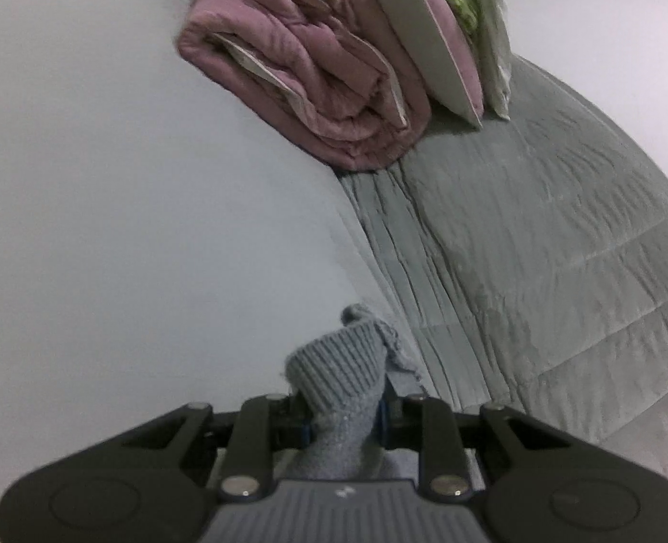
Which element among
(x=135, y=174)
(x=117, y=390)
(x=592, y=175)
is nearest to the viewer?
(x=117, y=390)

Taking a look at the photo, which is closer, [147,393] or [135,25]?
[147,393]

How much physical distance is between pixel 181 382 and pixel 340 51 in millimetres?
532

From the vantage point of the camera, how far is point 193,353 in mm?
218

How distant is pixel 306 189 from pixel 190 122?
0.685 feet

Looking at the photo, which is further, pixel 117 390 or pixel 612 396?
pixel 612 396

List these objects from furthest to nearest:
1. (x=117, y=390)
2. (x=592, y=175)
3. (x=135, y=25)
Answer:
1. (x=592, y=175)
2. (x=135, y=25)
3. (x=117, y=390)

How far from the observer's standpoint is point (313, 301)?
0.373 meters

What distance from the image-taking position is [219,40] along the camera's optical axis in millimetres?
434

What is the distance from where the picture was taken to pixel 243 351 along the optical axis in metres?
0.254

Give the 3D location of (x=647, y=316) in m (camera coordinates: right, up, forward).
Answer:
(0.512, -0.062, 0.417)

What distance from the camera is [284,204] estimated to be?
44.3 cm

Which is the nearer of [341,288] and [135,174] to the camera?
[135,174]

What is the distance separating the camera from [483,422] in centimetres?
8.7

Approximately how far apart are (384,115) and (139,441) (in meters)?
0.661

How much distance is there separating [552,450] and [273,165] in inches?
18.87

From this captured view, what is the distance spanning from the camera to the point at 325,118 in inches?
23.55

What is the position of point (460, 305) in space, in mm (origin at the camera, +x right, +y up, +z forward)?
(198, -51, 538)

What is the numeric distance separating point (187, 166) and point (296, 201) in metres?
0.183

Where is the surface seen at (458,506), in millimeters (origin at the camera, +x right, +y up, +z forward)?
(22, -42, 52)

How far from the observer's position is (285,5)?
43.2 cm

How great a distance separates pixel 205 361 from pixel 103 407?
82 mm

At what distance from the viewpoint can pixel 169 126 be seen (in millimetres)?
327
